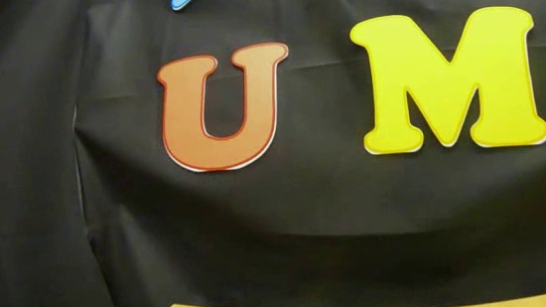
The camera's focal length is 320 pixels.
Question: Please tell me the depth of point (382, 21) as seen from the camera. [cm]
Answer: Roughly 48.8 cm.

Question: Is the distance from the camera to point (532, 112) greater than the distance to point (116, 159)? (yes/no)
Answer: No.

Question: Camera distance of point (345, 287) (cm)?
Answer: Maybe 54.0 cm.

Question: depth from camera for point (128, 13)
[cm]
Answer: That's 68.3 cm.

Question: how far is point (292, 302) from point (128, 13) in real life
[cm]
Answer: I'd say 85.7 cm.

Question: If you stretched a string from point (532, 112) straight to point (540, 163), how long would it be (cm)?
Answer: 10.2 cm

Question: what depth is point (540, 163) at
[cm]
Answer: Point (540, 163) sits about 40.0 cm away.

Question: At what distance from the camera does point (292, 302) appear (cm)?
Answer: Its depth is about 57.9 cm.

